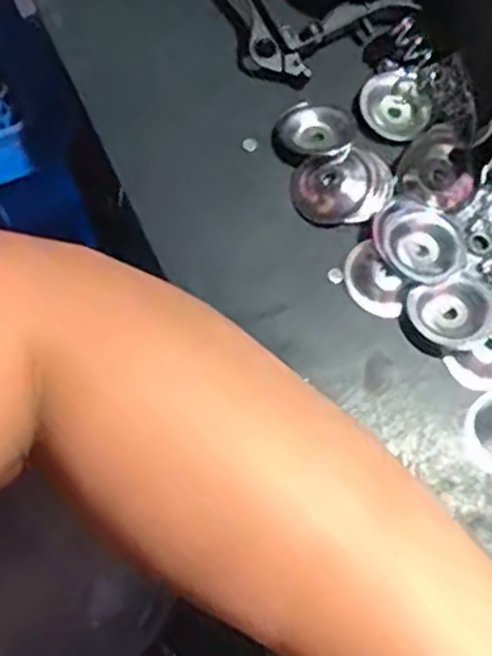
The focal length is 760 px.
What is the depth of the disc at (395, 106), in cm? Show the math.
Edges: (358, 106), (432, 106)
Real size ≈ 3.3 cm
Apparent size = 432 − 358 = 74 px
Depth = focal length × real size / apparent size = 760 × 3.3 / 74 = 33.9 cm
